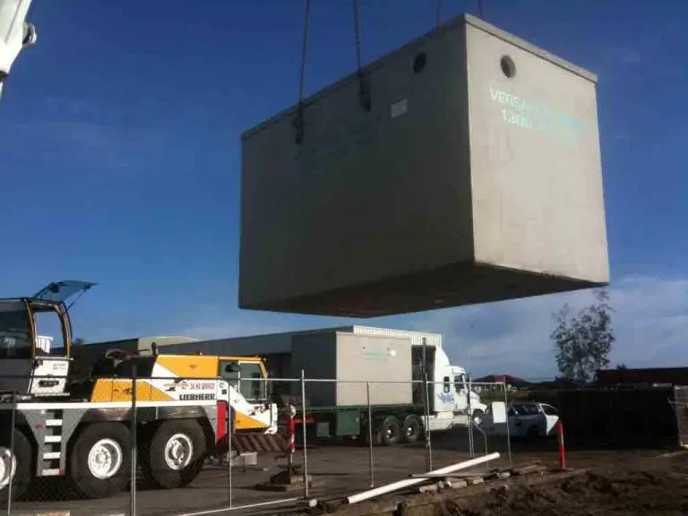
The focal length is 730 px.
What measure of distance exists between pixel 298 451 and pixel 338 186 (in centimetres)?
1618

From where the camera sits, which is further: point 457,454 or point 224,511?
point 457,454

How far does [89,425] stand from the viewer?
11828 millimetres

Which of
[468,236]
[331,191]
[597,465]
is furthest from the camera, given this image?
[597,465]

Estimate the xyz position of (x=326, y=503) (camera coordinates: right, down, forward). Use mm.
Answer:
(-234, 3294, 9836)

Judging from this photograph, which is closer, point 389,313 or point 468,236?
point 468,236

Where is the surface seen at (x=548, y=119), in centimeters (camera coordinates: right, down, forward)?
(141, -95, 505)

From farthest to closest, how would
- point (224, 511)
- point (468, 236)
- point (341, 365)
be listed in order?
point (341, 365) > point (224, 511) > point (468, 236)

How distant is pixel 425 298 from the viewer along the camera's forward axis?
5.75 metres

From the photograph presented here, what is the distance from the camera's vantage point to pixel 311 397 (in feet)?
74.2

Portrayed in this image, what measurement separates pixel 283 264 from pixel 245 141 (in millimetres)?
1236

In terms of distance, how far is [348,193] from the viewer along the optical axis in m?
5.11

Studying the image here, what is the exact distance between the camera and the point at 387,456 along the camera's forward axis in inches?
714

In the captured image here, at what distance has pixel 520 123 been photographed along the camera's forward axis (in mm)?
4805

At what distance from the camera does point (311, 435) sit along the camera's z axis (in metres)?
21.9

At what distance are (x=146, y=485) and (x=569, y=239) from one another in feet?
33.1

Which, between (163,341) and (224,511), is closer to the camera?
(224,511)

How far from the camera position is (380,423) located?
2266cm

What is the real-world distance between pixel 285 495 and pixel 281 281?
6626 millimetres

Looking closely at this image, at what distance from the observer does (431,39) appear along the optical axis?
4.75m

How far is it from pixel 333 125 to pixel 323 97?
30cm

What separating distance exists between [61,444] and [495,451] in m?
11.7

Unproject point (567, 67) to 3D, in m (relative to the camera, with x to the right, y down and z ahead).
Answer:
(1.61, -1.37, 5.29)
